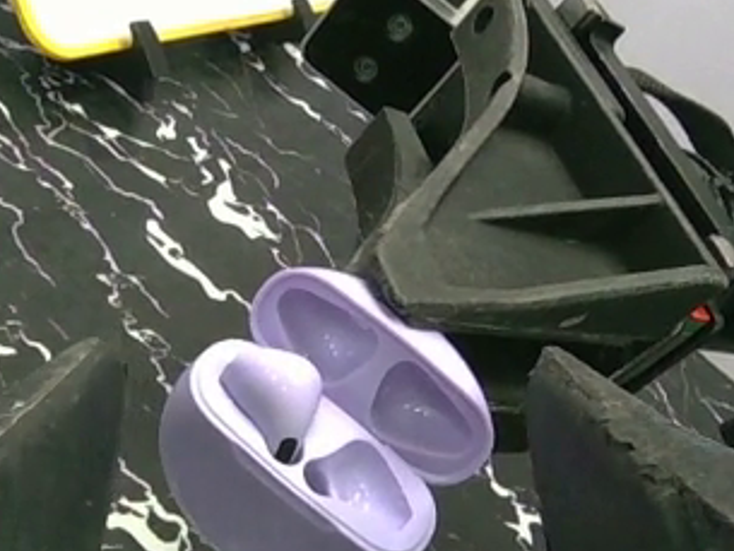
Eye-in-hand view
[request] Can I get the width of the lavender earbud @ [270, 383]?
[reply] 1.4 centimetres
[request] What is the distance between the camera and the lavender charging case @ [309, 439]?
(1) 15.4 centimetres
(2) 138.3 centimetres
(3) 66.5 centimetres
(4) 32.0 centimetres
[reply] 1
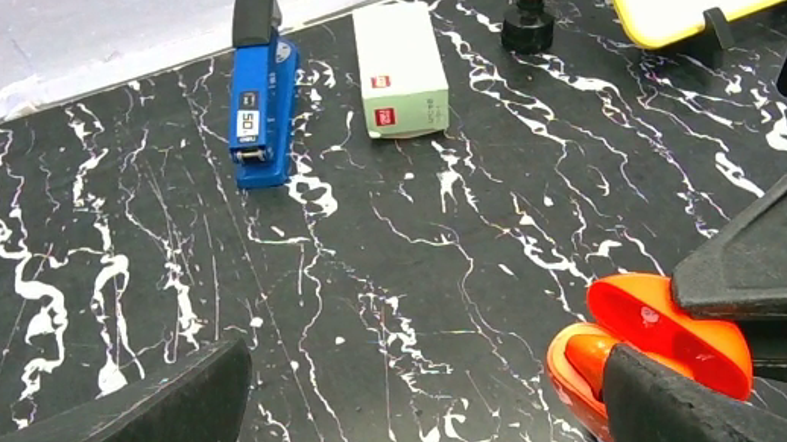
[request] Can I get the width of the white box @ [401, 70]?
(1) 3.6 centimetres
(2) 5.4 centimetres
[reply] 2
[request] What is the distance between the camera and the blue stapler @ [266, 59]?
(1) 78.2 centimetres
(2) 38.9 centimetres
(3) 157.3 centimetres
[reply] 2
